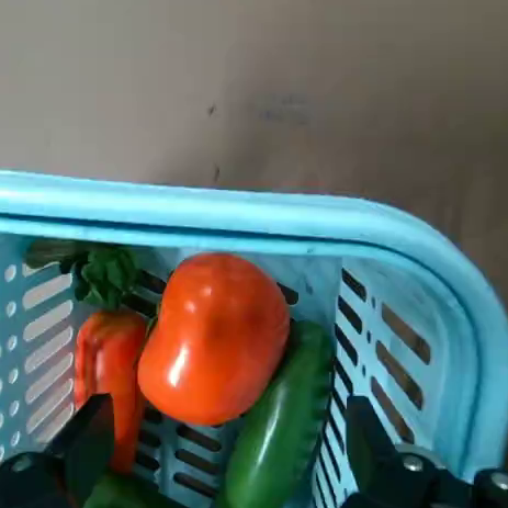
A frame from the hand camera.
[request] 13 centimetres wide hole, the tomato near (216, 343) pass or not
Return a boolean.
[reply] True
